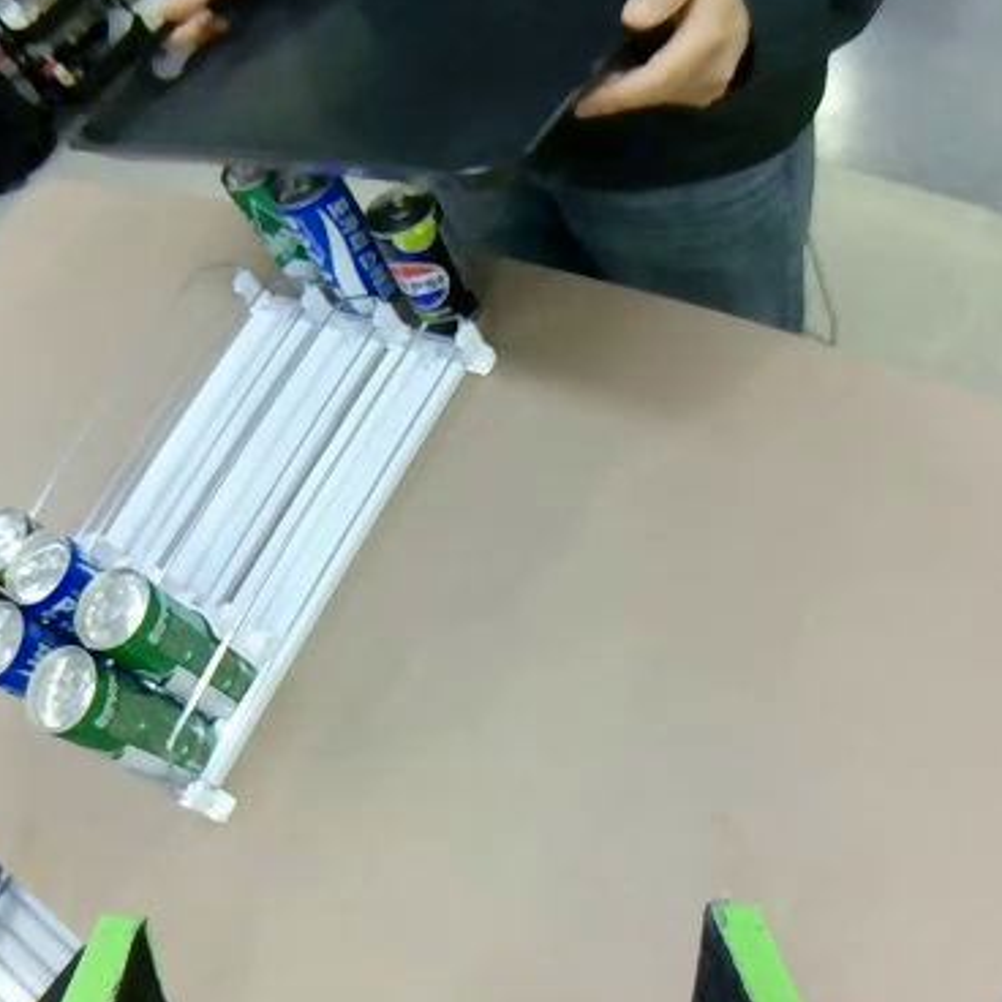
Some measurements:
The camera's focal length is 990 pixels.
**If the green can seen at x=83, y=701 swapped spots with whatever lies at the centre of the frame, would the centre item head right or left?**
Left

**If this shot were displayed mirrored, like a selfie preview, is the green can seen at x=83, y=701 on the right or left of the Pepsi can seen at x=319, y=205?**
Right

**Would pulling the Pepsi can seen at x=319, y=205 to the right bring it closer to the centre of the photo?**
Yes

